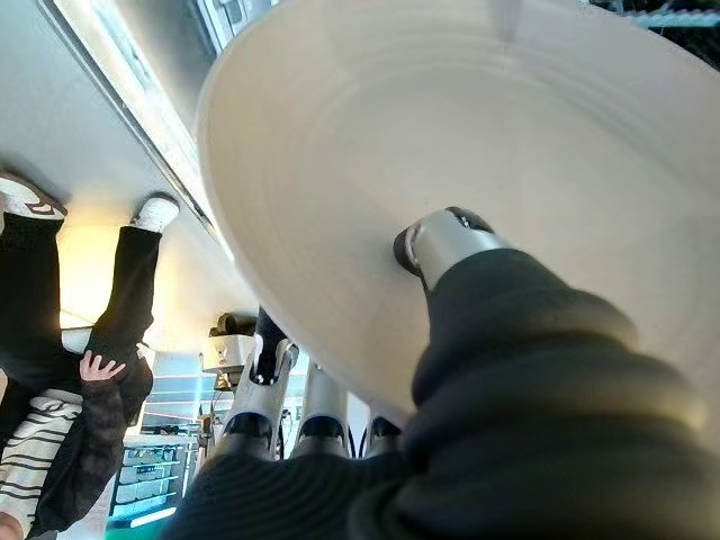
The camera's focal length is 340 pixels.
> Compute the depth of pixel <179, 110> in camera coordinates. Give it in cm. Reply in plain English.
Relative to the camera, pixel <179, 110> sits at a depth of 26 centimeters.
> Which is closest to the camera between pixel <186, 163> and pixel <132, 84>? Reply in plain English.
Measured from the camera, the closer of pixel <186, 163> and pixel <132, 84> is pixel <132, 84>.
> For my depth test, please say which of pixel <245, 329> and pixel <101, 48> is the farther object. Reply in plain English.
Of pixel <245, 329> and pixel <101, 48>, the one sitting further away is pixel <245, 329>.
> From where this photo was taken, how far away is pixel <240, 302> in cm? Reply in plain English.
Along the camera's viewing axis, pixel <240, 302> is 175 centimeters out.
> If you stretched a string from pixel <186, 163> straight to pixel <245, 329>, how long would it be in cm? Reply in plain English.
The actual distance between pixel <186, 163> and pixel <245, 329> is close to 172 centimeters.
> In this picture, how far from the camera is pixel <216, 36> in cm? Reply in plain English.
The estimated depth of pixel <216, 36> from the camera is 24 centimeters.
